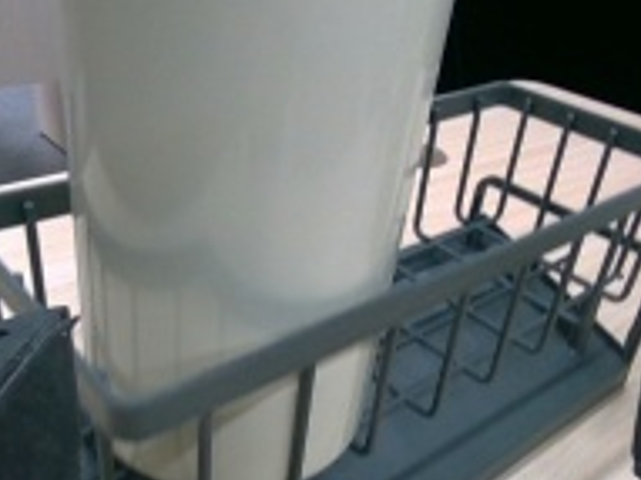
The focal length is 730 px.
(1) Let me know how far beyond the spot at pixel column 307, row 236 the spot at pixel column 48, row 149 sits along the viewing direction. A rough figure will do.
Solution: 1903 millimetres
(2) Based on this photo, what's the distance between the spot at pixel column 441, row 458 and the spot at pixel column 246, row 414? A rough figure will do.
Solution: 100 millimetres
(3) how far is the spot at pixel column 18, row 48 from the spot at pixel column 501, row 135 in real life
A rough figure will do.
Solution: 1409 millimetres
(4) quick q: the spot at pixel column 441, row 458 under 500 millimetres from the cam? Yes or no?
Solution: yes
